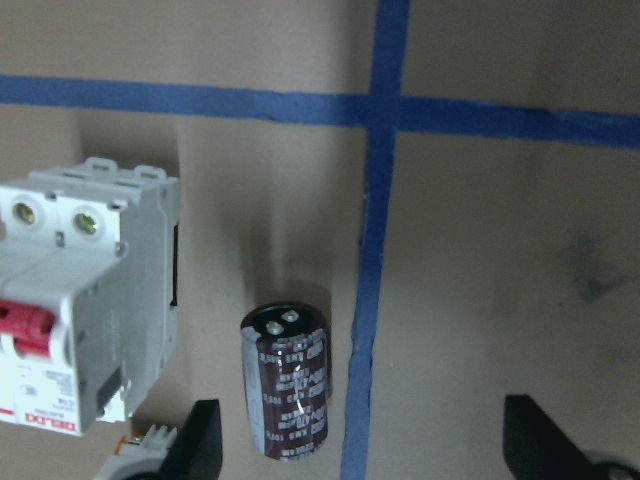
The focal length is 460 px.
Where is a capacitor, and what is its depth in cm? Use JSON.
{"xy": [287, 380], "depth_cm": 15.8}
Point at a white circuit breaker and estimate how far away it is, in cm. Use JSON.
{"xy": [81, 320], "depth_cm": 11.8}
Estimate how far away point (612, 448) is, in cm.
18.9
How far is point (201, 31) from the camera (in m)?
0.149
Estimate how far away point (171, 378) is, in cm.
20.0
